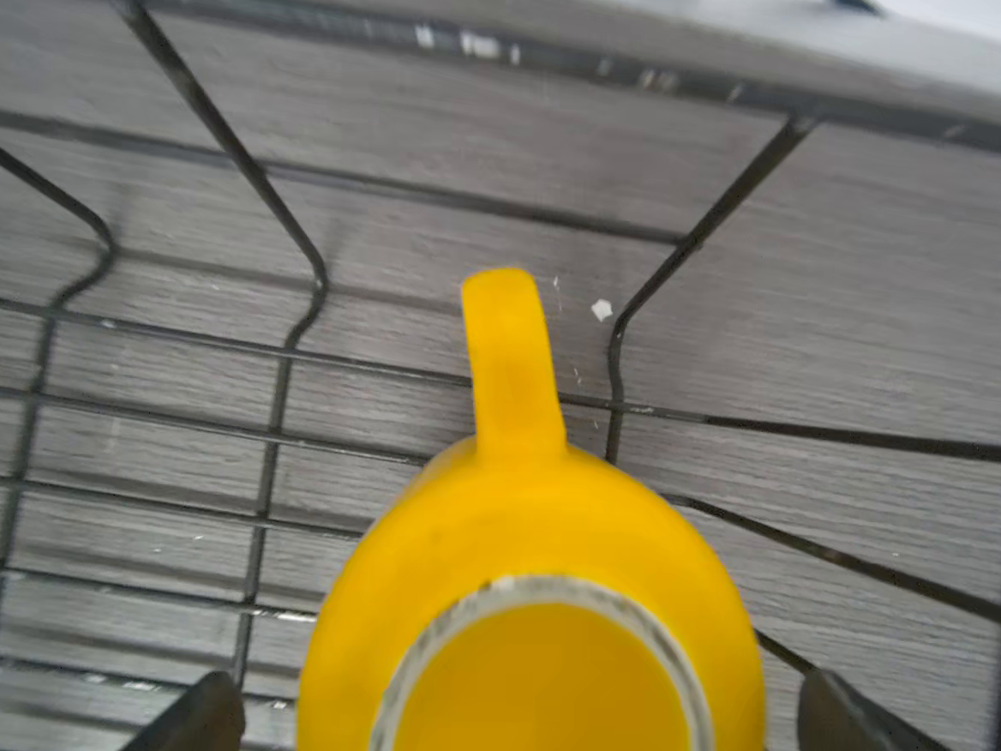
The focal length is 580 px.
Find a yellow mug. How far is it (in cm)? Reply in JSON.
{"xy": [535, 691], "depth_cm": 8.6}
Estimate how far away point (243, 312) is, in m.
0.198
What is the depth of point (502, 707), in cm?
8.5
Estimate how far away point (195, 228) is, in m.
0.198
